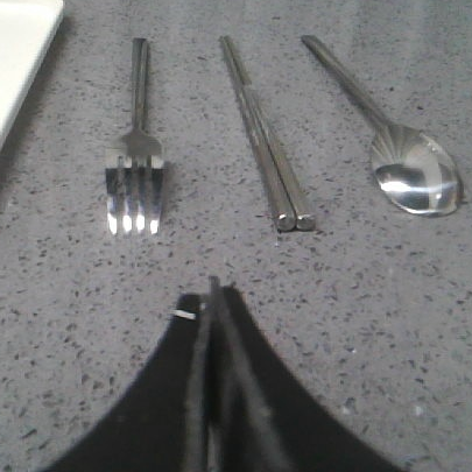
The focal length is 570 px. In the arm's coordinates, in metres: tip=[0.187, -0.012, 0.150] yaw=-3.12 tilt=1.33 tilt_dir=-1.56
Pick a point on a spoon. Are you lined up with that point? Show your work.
Spoon: at (416, 174)
Spot straight below the gripper: (215, 458)
Error right in the image ≈ 0.089 m
Error up in the image ≈ 0.126 m
Image right, in the arm's axes = (cos(yaw), sin(yaw)) = (cos(-3.12), sin(-3.12)) = (-1.000, -0.022)
Image up, in the arm's axes = (-sin(yaw), cos(yaw)) = (0.022, -1.000)
Move = error right × image right + error up × image up = 0.089 × (-1.000, -0.022) + 0.126 × (0.022, -1.000) = (-0.086, -0.128) m
Target = tip + move = (0.187, -0.012) + (-0.086, -0.128) = (0.101, -0.140) m
Distance to move = √((-0.086)² + (-0.128)²) = 0.154 m
Lined up (within 0.02 m)? 0.154 ≥ 0.02, so no
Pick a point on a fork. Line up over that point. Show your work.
Fork: at (133, 169)
Spot straight below the gripper: (215, 458)
Error right in the image ≈ -0.029 m
Error up in the image ≈ 0.107 m
Image right, in the arm's axes = (cos(yaw), sin(yaw)) = (cos(-3.12), sin(-3.12)) = (-1.000, -0.022)
Image up, in the arm's axes = (-sin(yaw), cos(yaw)) = (0.022, -1.000)
Move = error right × image right + error up × image up = -0.029 × (-1.000, -0.022) + 0.107 × (0.022, -1.000) = (0.031, -0.106) m
Target = tip + move = (0.187, -0.012) + (0.031, -0.106) = (0.218, -0.118) m
Distance to move = √(0.031² + (-0.106)²) = 0.110 m
Lined up to begin with (within 0.02 m)? 0.110 ≥ 0.02, so no
